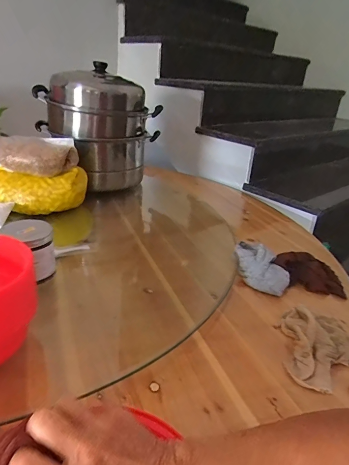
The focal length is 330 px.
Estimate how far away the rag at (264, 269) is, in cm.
68.9
